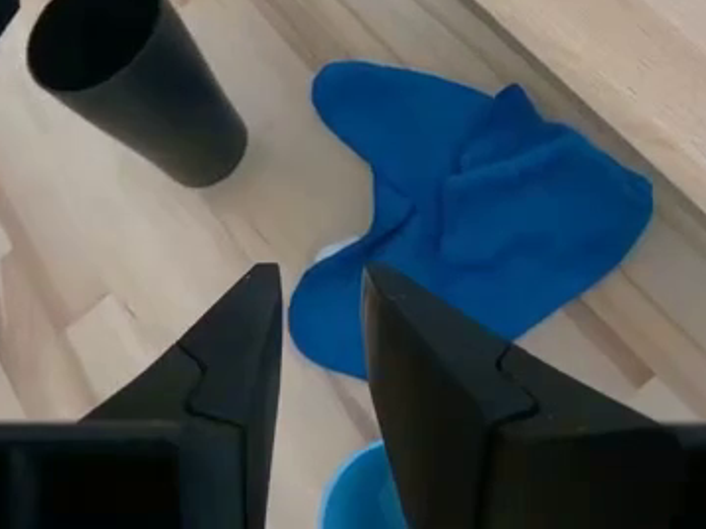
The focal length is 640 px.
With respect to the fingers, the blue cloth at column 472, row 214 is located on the right.
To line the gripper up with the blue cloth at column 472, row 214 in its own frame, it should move 4.2 in right and 3.7 in down.
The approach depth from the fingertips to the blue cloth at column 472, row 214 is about 9.6 in.
